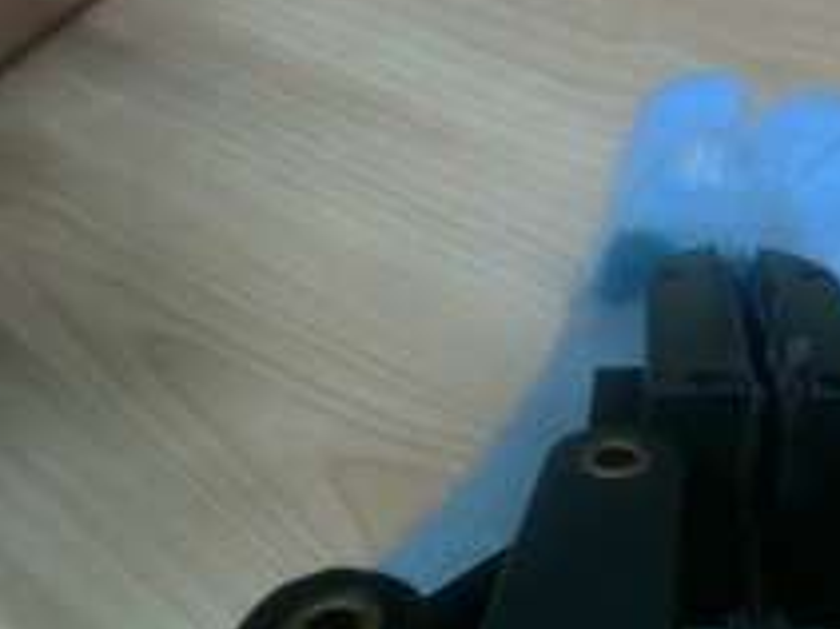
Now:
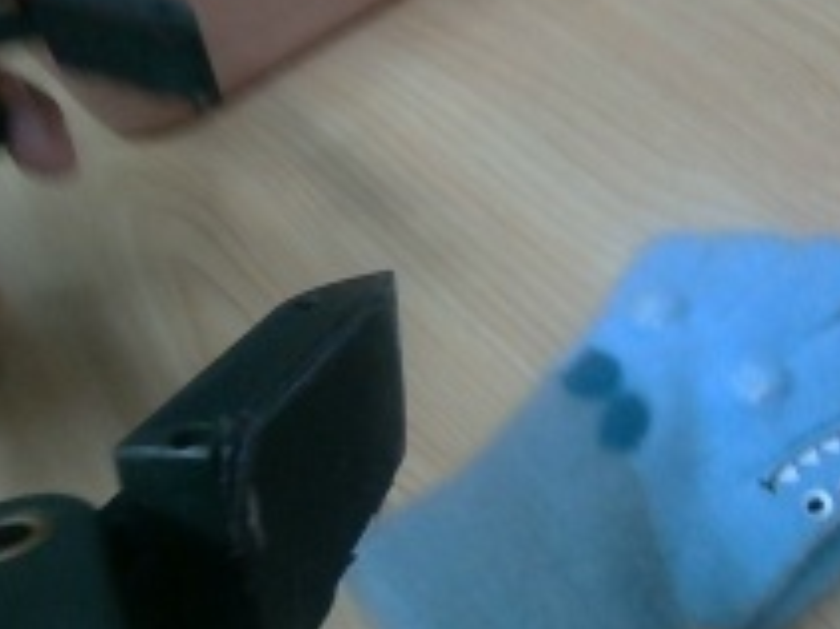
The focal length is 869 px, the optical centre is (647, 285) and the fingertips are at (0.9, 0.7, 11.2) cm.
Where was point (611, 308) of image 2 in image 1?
[626, 190]
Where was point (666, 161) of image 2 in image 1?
[605, 38]
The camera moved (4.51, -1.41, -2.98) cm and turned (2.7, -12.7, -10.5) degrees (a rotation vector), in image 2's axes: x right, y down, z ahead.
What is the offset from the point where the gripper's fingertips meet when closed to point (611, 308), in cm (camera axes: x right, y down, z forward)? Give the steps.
In image 1: (626, 190)
Lens distortion: small
With the camera's turn undone = (626, 190) rotated by (-2.7, 12.7, 10.5) degrees = (834, 245)
Parallax in x = 834 - 611 = 223 px
Pixels from centre = 834 - 647 = 187 px
Depth = (focal length × move right - pixels from centre × move ahead) / parallax = (869 × 4.51 - 187 × (-2.98)) / 223 = (3919.19 - (-557.26)) / 223 = 4476.45 / 223 = 20.1 cm
Right of the camera = (x - centre x) × depth / focal length = (611 - 647) × 20.1 / 869 = -0.8 cm
Down from the camera = (y - centre y) × depth / focal length = (308 - 285) × 20.1 / 869 = 0.5 cm
From the fingertips = (right, down, depth) - fingertips = (-0.8, 0.5, 20.1) - (0.9, 0.7, 11.2) = (-1.7, -0.2, 8.9) cm
If I closed now, would that point be between the fingertips? no
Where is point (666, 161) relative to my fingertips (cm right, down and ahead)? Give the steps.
In image 1: (605, 38)
Lens distortion: small
With the camera's turn undone = (605, 38) rotated by (-2.7, 12.7, 10.5) degrees = (840, 92)
Parallax in x = 840 - 666 = 174 px
Pixels from centre = 840 - 647 = 193 px
Depth = (focal length × move right - pixels from centre × move ahead) / parallax = (869 × 4.51 - 193 × (-2.98)) / 174 = (3919.19 - (-575.14)) / 174 = 4494.33 / 174 = 25.8 cm
Right of the camera = (x - centre x) × depth / focal length = (666 - 647) × 25.8 / 869 = 0.6 cm
Down from the camera = (y - centre y) × depth / focal length = (161 - 285) × 25.8 / 869 = -3.7 cm
From the fingertips = (right, down, depth) - fingertips = (0.6, -3.7, 25.8) - (0.9, 0.7, 11.2) = (-0.3, -4.4, 14.6) cm
If I closed now, would that point be between the fingertips? no
